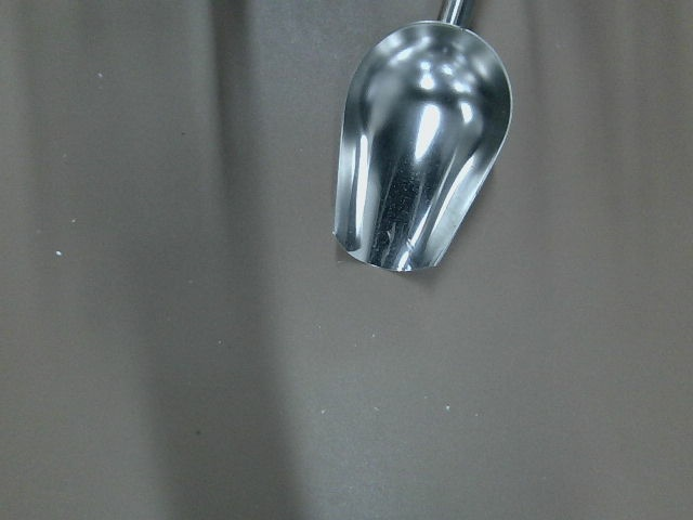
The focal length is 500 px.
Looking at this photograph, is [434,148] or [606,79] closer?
[434,148]

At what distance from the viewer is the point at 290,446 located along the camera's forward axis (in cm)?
33.2

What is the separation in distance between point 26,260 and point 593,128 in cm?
38.2

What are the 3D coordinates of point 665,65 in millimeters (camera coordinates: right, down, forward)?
(211, -128, 331)

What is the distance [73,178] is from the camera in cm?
32.5

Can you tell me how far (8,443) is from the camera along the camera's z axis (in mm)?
328

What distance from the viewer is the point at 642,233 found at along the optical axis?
333mm

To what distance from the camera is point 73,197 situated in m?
0.325

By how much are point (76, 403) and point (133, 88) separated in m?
0.209

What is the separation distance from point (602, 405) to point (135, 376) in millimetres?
311

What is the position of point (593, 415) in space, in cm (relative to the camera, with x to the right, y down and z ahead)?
(16.5, 10.6, 33.6)

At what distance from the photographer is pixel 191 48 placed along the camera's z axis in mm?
324

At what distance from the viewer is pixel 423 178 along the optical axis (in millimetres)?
306

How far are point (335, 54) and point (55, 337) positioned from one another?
260 mm

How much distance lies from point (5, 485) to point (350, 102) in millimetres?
334

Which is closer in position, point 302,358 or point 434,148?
point 434,148

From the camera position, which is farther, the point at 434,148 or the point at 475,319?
the point at 475,319

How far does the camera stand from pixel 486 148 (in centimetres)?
29.8

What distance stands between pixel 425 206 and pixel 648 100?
6.68 inches

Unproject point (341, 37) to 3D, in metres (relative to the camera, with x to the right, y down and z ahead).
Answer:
(-0.004, -0.144, 0.326)

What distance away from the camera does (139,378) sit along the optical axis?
32.9cm
